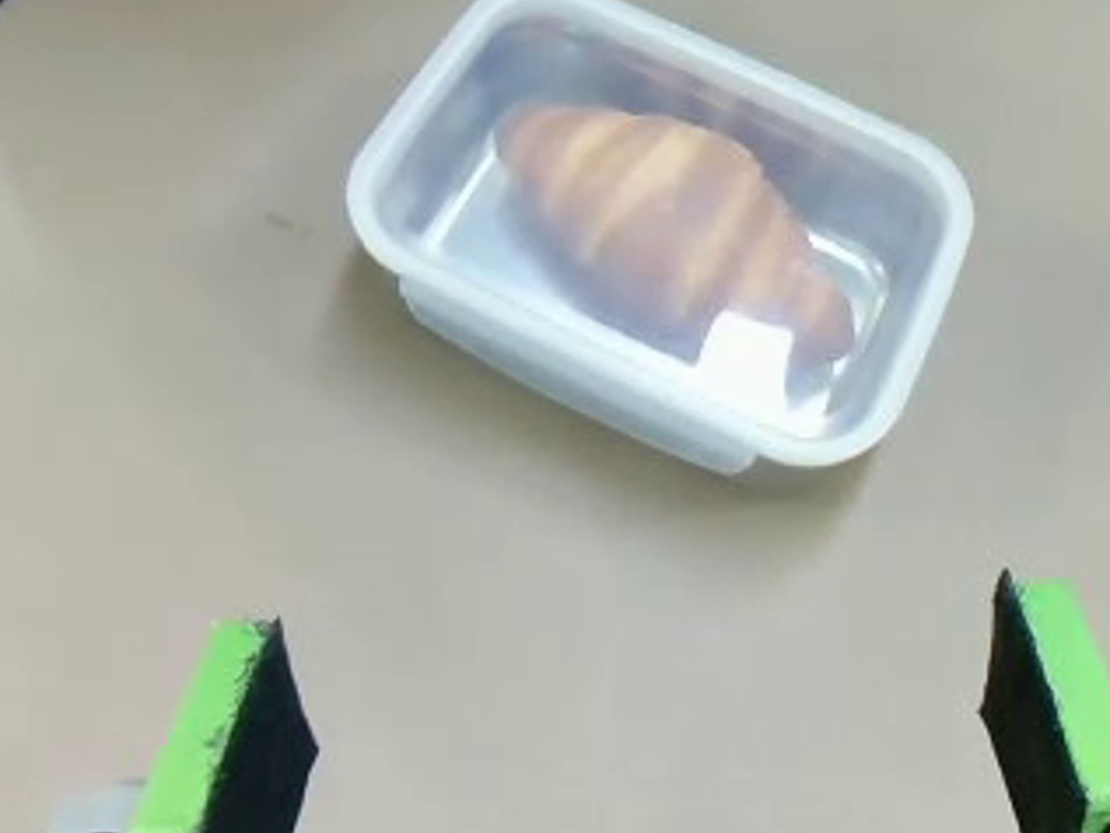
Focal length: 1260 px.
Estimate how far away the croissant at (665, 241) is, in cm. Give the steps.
Physical size ~ 8.3 cm
Edge pixels: (588, 295), (764, 174)
Size in pixels = sqrt((764 - 588)**2 + (295 - 174)**2) = 214 px
Distance from the camera = focal length * physical size / size in pixels = 1260 * 8.3 / 214 = 48.9 cm
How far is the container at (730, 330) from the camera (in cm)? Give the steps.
Physical size ~ 20.5 cm
Edge pixels: (392, 107), (922, 354)
Size in pixels = sqrt((922 - 392)**2 + (354 - 107)**2) = 585 px
Distance from the camera = focal length * physical size / size in pixels = 1260 * 20.5 / 585 = 44.2 cm
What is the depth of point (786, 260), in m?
0.475
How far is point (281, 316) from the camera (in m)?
0.444
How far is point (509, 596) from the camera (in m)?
0.408
